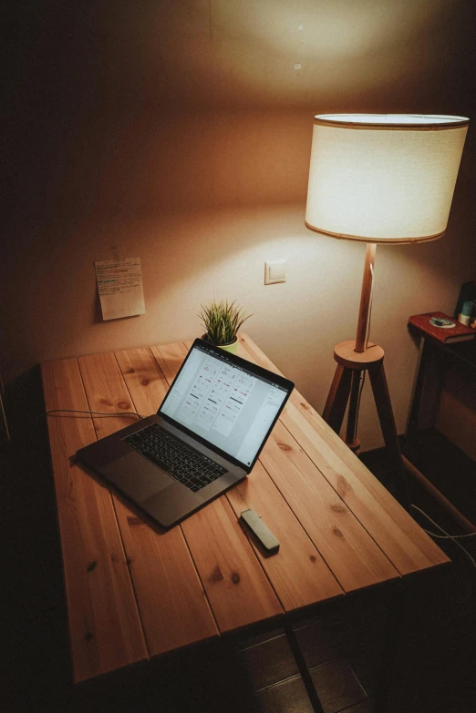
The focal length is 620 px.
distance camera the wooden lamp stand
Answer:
approximately 184 centimetres
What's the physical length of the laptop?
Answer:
approximately 42 centimetres
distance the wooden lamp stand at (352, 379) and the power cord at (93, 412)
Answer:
approximately 77 centimetres
